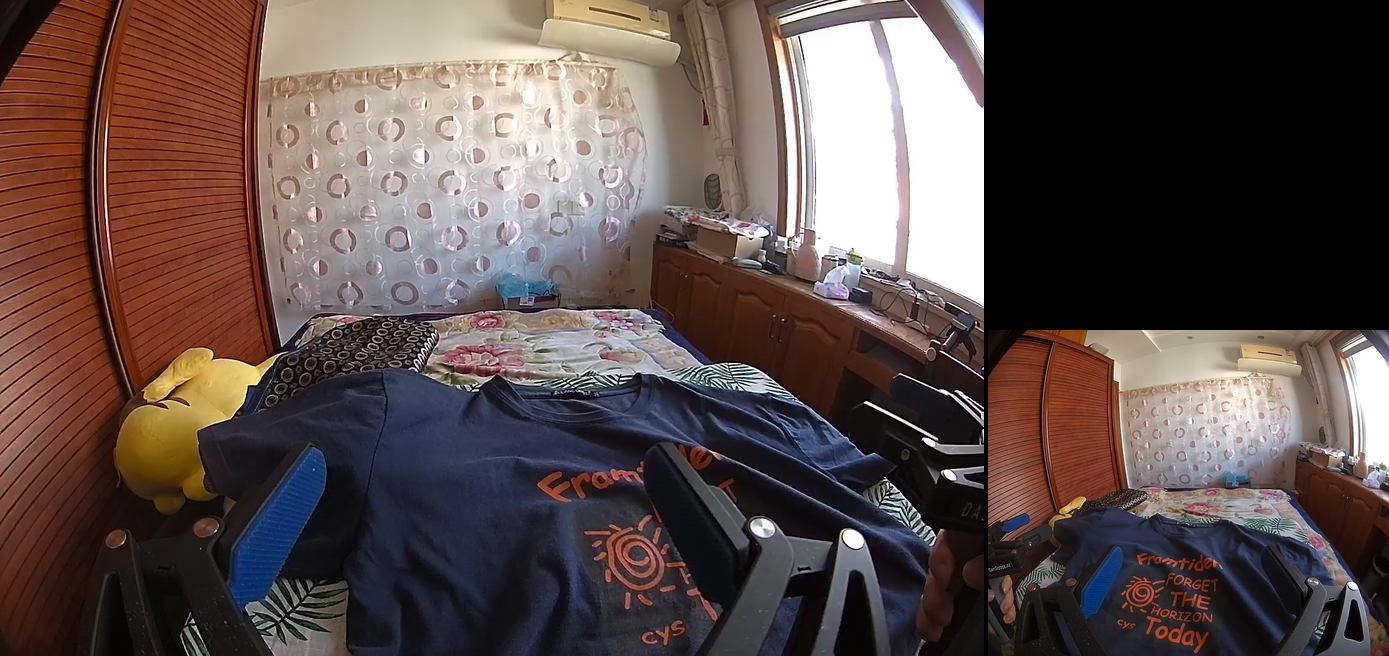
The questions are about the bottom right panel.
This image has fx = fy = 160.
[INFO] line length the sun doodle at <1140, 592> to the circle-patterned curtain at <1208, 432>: 202 cm.
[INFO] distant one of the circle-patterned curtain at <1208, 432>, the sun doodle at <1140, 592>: The circle-patterned curtain.
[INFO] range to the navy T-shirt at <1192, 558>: 31 cm.
